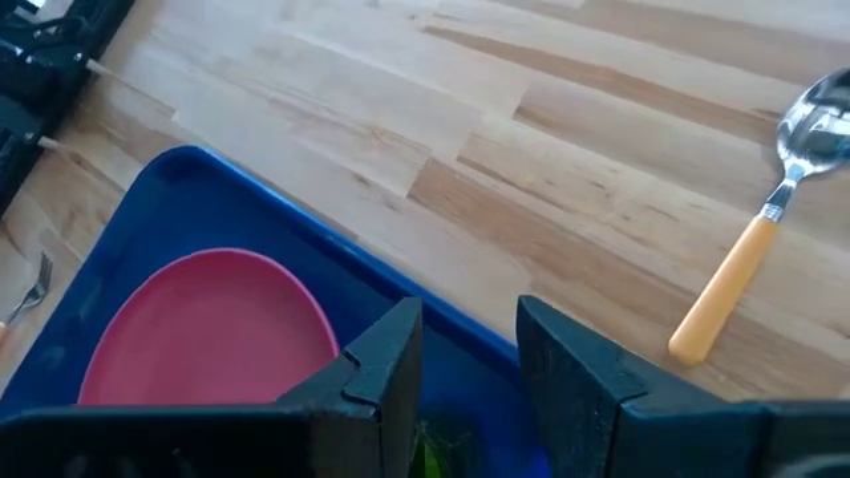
the spoon at (813,133) left/right from fingers	21 cm right.
forward reach from the gripper tips to the spoon at (813,133)	16 cm.
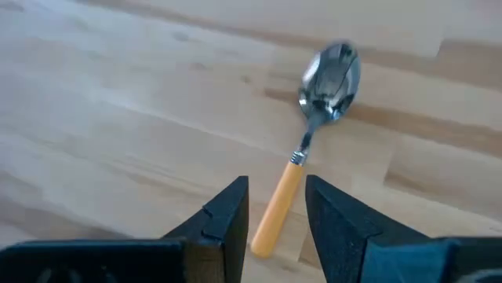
the spoon at (330,81) left/right from fingers	4 cm right.
forward reach from the gripper tips to the spoon at (330,81)	10 cm.
